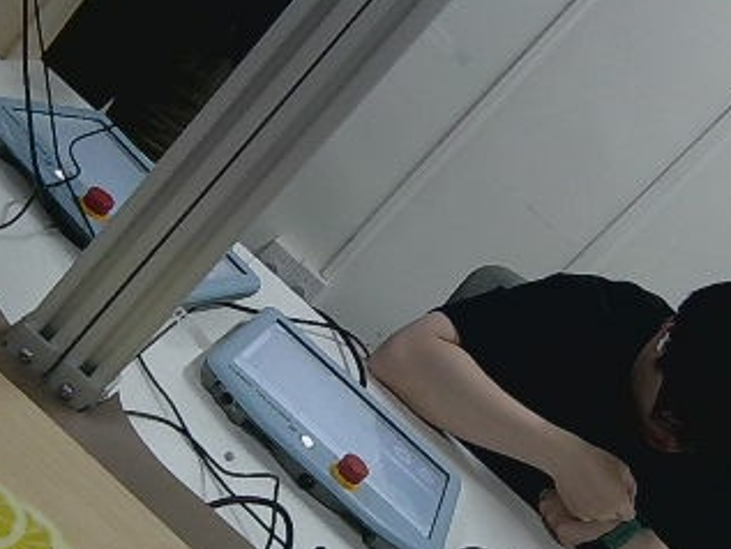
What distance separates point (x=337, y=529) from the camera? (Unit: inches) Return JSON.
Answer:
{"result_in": 38.9}
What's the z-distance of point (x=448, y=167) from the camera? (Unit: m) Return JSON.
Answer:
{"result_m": 2.529}
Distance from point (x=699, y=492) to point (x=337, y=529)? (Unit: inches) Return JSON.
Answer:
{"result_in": 24.3}
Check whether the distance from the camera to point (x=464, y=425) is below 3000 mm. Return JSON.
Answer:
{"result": true}
